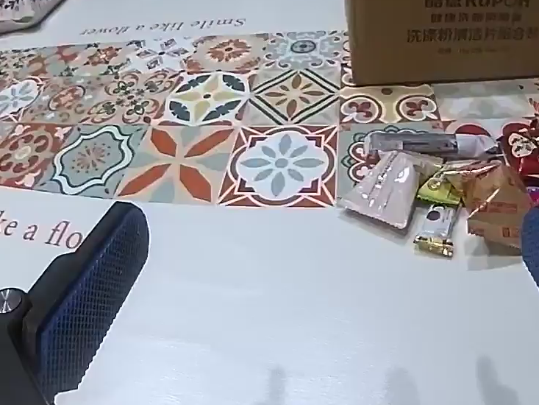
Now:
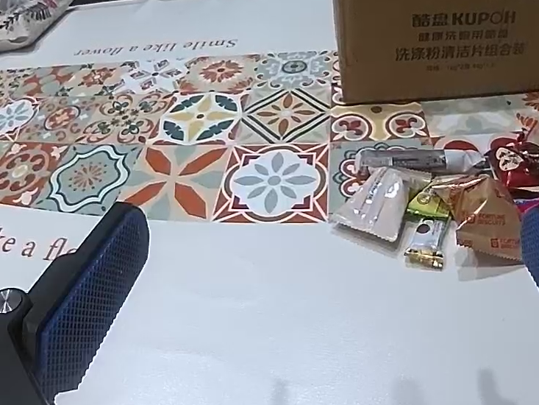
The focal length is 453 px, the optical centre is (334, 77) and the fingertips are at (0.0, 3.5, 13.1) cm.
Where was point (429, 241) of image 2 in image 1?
[439, 229]
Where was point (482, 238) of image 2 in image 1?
[493, 227]
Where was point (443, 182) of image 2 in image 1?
[454, 168]
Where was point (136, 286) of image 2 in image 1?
[136, 285]
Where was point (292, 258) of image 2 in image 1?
[296, 245]
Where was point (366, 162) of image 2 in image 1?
[376, 145]
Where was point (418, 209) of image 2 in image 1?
[428, 195]
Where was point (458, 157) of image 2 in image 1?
[470, 142]
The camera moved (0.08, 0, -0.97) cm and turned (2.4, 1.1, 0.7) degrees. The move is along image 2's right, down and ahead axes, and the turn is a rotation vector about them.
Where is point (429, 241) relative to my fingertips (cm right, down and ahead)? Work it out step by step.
In image 1: (439, 229)
Lens distortion: too large to triangulate
Depth by eye ≈ 28.9 cm
Right of the camera ≈ 6.4 cm
Down from the camera ≈ 11.2 cm
Offset = (right, down, depth) - fingertips = (6.4, 11.2, 28.9) - (0.0, 3.5, 13.1) = (6.4, 7.7, 15.8) cm
Would the fingertips close on that exact spot? no
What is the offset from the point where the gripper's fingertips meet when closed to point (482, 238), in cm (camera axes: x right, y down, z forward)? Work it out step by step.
In image 1: (493, 227)
Lens distortion: too large to triangulate
Depth by eye ≈ 26.5 cm
Right of the camera ≈ 9.4 cm
Down from the camera ≈ 10.2 cm
Offset = (right, down, depth) - fingertips = (9.4, 10.2, 26.5) - (0.0, 3.5, 13.1) = (9.4, 6.7, 13.4) cm
Would the fingertips close on that exact spot? no
